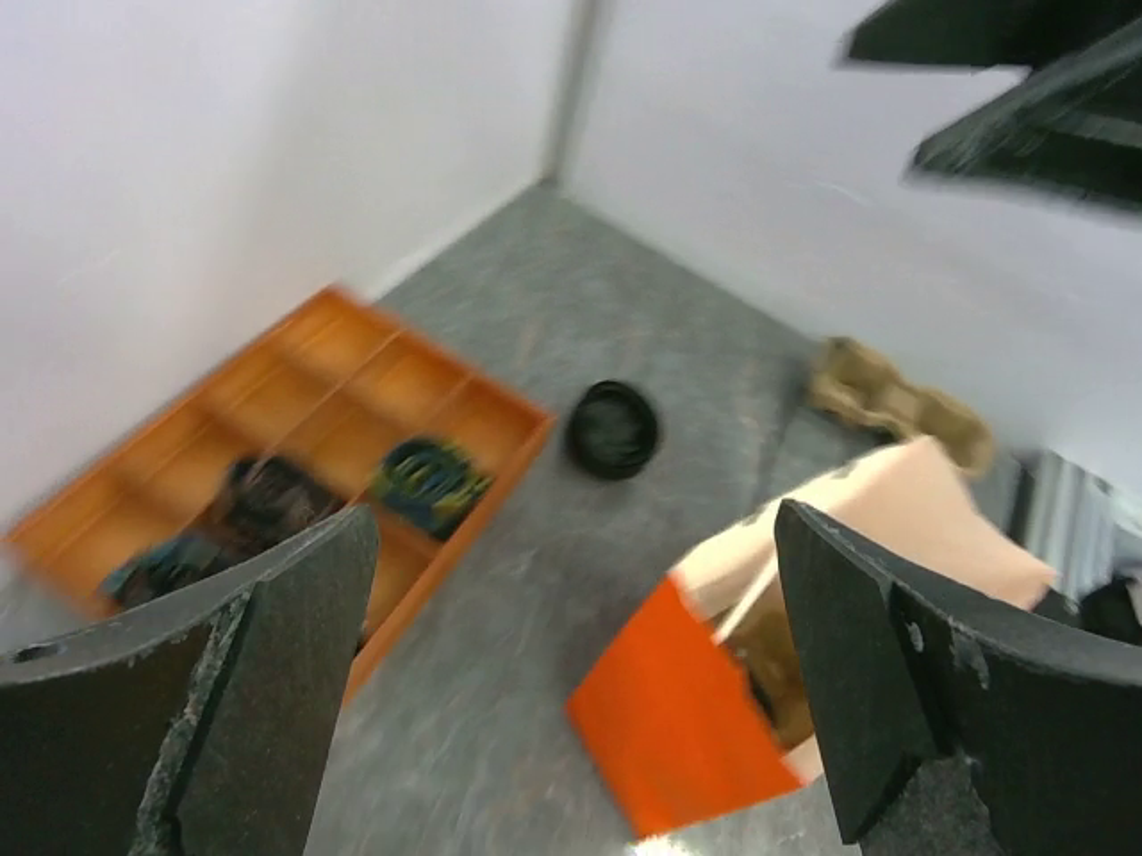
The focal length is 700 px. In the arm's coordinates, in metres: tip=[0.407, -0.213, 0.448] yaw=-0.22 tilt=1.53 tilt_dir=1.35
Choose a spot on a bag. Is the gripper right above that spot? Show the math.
Bag: at (686, 714)
Where the gripper would land: (467, 821)
Error right in the picture ~ 0.105 m
Error up in the picture ~ 0.030 m
Picture right, in the arm's axes = (cos(yaw), sin(yaw)) = (cos(-0.22), sin(-0.22)) = (0.976, -0.218)
Picture up, in the arm's axes = (-sin(yaw), cos(yaw)) = (0.218, 0.976)
Move = error right * picture right + error up * picture up = 0.105 * (0.976, -0.218) + 0.030 * (0.218, 0.976) = (0.109, 0.006) m
Target = tip + move = (0.407, -0.213) + (0.109, 0.006) = (0.516, -0.207) m
Length of the move = sqrt(0.109**2 + 0.006**2) = 0.109 m
Lined up (within 0.02 m)? 0.109 >= 0.02, so no
